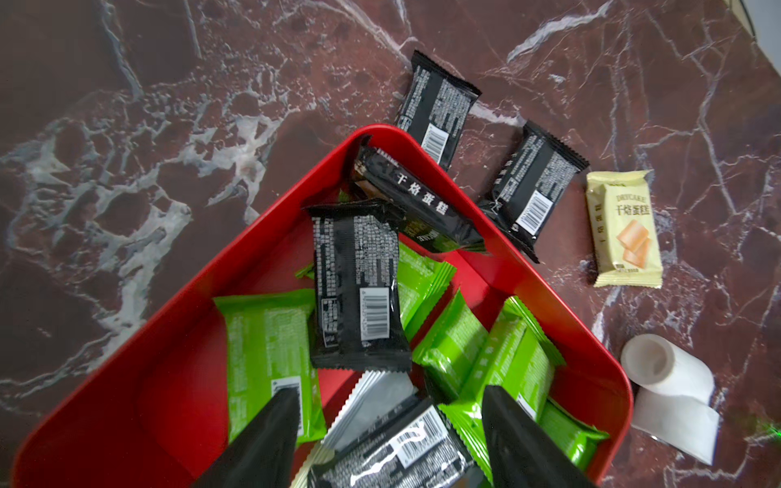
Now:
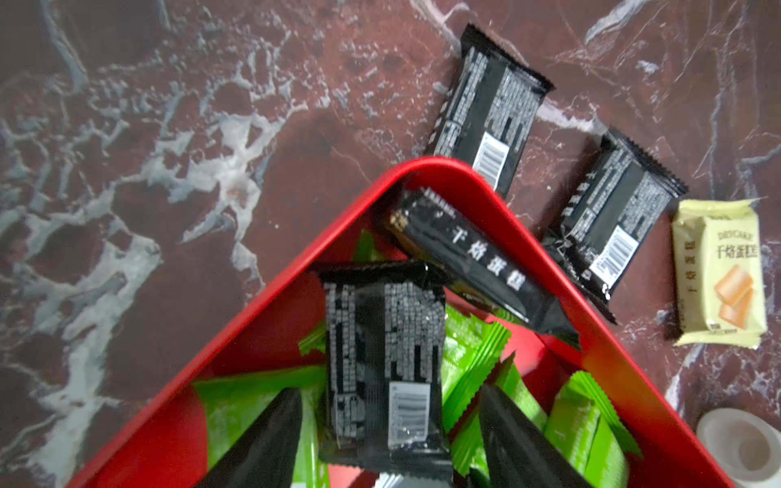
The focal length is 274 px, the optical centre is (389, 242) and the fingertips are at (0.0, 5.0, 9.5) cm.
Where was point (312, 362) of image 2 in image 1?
[305, 286]
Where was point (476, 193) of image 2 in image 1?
[413, 152]
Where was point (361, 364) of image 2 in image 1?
[339, 276]
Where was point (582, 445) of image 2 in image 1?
[510, 344]
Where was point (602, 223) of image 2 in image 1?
[523, 188]
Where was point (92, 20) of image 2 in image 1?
[148, 54]
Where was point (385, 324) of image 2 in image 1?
[355, 243]
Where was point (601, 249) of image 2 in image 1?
[523, 207]
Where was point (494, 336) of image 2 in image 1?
[444, 271]
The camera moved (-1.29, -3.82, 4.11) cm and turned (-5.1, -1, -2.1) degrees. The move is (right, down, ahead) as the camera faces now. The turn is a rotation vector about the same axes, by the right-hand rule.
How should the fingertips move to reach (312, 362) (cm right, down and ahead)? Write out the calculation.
Same point in image 1: (305, 286)
Lens distortion: small
Corrected for the turn = (305, 286) rotated by (5.1, 1, 2.1) degrees = (310, 258)
Disparity in y = 258 - 362 = -104 px
Pixels from centre = 258 - 242 = 16 px
Depth = (focal length * move down - pixels from centre * move ahead) / disparity = (274 * (-3.82) - 16 * 4.11) / (-104) = (-1046.68 - 65.76) / (-104) = -1112.44 / (-104) = 10.7 cm
Right of the camera ≈ -3.0 cm
Down from the camera ≈ 4.4 cm
From the fingertips = (right, down, depth) - fingertips = (-3.0, 4.4, 10.7) - (0.0, 5.0, 9.5) = (-3.0, -0.6, 1.2) cm
Between the fingers? maybe
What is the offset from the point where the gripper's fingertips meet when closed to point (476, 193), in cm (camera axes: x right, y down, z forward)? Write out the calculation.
Same point in image 1: (413, 152)
Lens distortion: small
Corrected for the turn = (413, 152) rotated by (5.1, 1, 2.1) degrees = (423, 125)
Disparity in y = 125 - 193 = -68 px
Pixels from centre = 125 - 242 = -117 px
Depth = (focal length * move down - pixels from centre * move ahead) / disparity = (274 * (-3.82) - (-117) * 4.11) / (-68) = (-1046.68 - (-480.87)) / (-68) = -565.81 / (-68) = 8.3 cm
Right of the camera = (x - centre x) * depth / focal length = (476 - 389) * 8.3 / 274 = 2.6 cm
Down from the camera = (y - centre y) * depth / focal length = (193 - 242) * 8.3 / 274 = -1.5 cm
From the fingertips = (right, down, depth) - fingertips = (2.6, -1.5, 8.3) - (0.0, 5.0, 9.5) = (2.6, -6.5, -1.2) cm
Between the fingers? no
